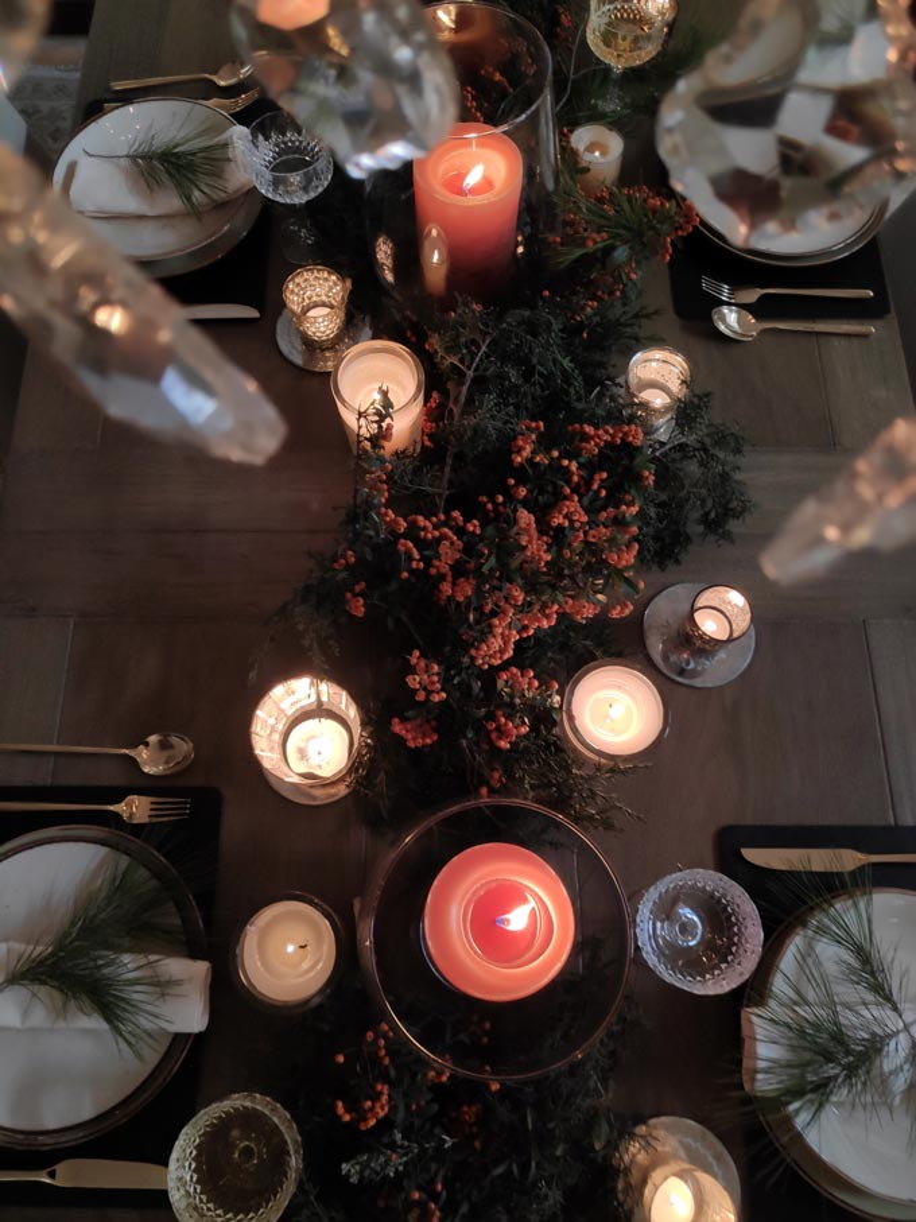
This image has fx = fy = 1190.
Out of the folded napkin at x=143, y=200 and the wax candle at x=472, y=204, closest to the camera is the wax candle.
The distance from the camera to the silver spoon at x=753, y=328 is 1.4 metres.
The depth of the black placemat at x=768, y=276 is 1.5 metres.
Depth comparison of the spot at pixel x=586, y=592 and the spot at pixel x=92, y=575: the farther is the spot at pixel x=92, y=575.
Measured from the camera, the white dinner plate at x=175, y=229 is 1.5 metres away.
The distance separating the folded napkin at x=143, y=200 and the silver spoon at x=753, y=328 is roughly 0.8 metres.
